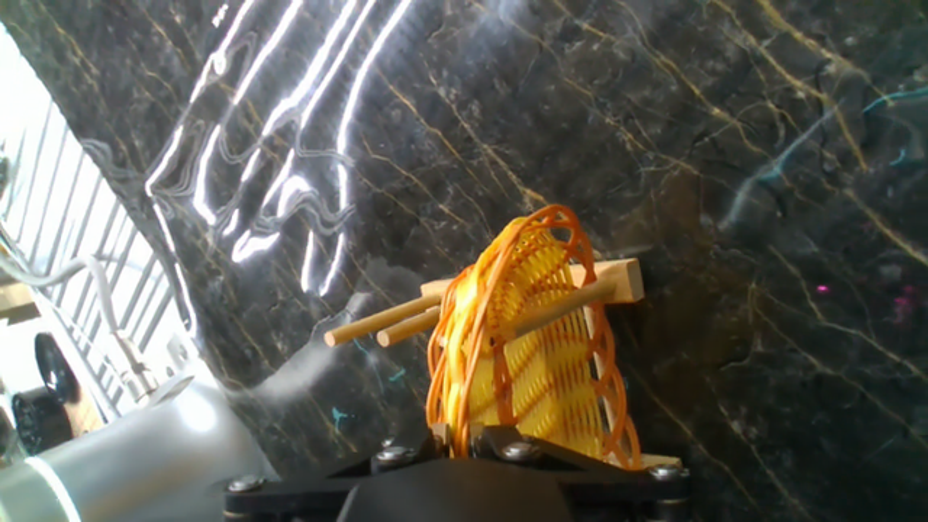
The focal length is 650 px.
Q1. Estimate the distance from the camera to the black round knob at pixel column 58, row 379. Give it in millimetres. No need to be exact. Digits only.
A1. 1102

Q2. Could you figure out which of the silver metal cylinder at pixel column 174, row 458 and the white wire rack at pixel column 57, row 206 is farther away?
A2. white wire rack

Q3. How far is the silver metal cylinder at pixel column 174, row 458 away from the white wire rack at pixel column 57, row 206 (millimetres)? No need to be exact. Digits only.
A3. 393

